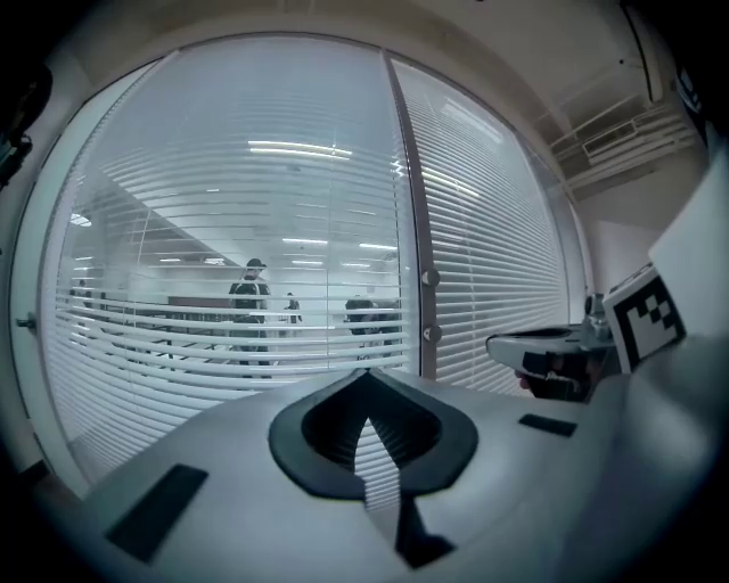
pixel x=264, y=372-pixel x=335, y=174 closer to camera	pixel x=264, y=372
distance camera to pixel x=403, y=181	0.33 m
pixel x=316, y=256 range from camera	0.27 m
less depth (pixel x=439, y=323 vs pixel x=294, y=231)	pixel x=294, y=231
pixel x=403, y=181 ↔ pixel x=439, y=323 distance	0.31 m
